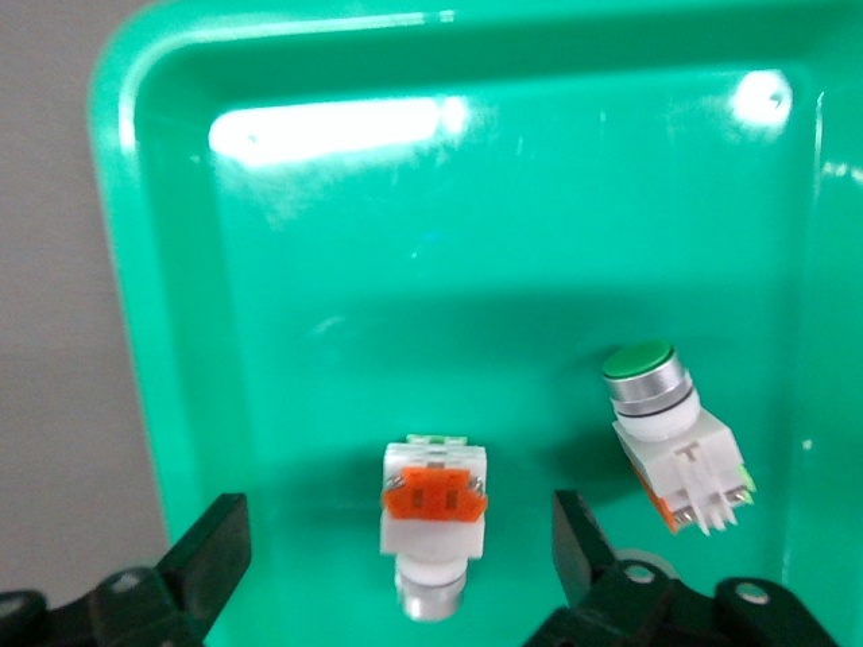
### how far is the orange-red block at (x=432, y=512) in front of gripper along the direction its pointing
0.7 inches

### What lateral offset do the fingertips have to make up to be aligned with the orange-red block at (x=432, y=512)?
Right 0.4 inches

